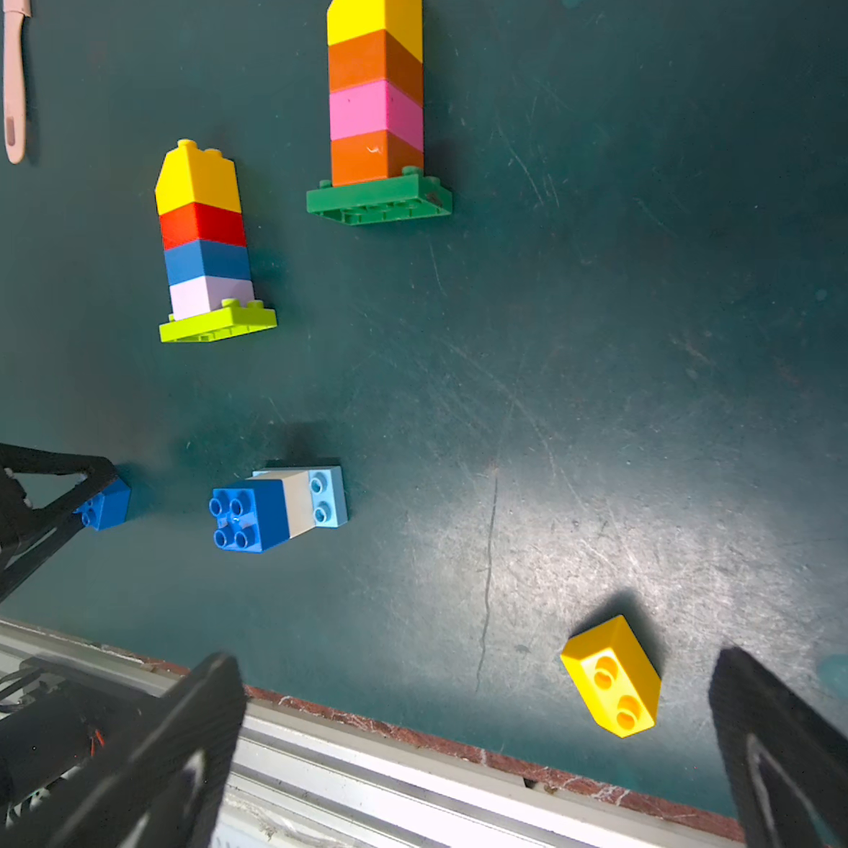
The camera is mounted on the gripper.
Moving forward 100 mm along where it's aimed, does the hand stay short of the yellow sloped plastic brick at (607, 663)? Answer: no
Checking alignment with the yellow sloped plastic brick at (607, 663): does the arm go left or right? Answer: right
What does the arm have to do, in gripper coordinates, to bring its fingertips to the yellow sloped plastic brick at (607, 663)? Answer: 57 mm right, then 88 mm down, then 73 mm forward
